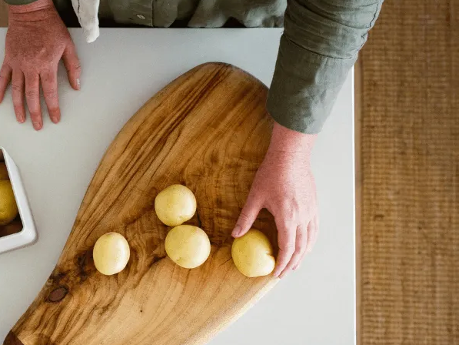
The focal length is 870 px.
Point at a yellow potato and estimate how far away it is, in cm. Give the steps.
Position in the image: (253, 254)
Edges: (245, 233), (262, 275)
Apparent span = sqrt((262 - 245)^2 + (275 - 233)^2) = 45 px
Actual span ≈ 6.1 cm
Distance from the camera = focal length * actual span / apparent span = 870 * 6.1 / 45 = 117.9 cm
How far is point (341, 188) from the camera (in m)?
1.262
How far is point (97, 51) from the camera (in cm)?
128.9
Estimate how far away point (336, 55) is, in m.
1.104
